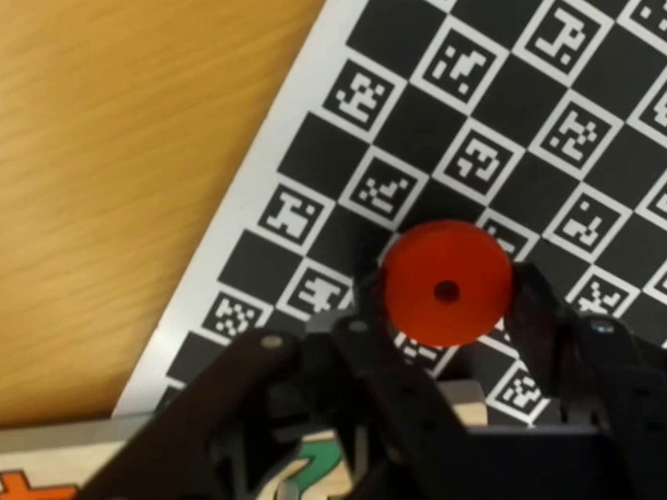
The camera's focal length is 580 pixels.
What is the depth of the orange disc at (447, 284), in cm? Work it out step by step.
Physical size ≈ 3.6 cm
Endpoints: (446, 220), (449, 345)
Size in pixels = √((449 - 446)² + (345 - 220)²) = 125 px
Distance from the camera = focal length × physical size / size in pixels = 580 × 3.6 / 125 = 16.7 cm
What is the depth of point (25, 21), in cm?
14.9
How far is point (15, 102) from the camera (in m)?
0.157
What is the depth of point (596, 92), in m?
0.159
